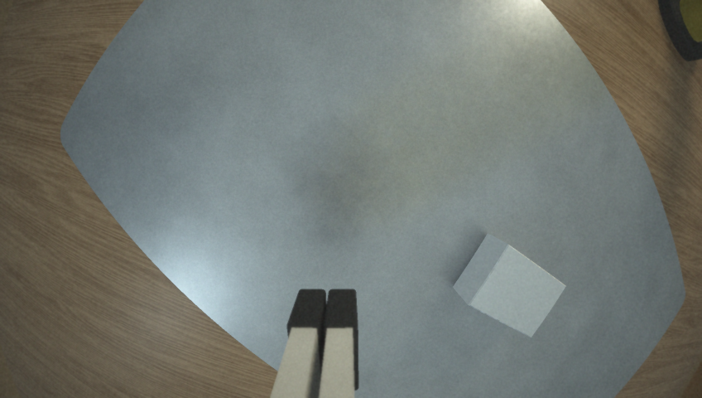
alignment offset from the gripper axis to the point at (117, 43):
Left 16 cm; up 15 cm
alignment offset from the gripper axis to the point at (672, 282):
Right 37 cm; down 6 cm
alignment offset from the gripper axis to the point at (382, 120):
Right 3 cm; up 8 cm
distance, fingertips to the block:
11 cm
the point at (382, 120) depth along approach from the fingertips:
8 cm
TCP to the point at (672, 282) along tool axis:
8 cm
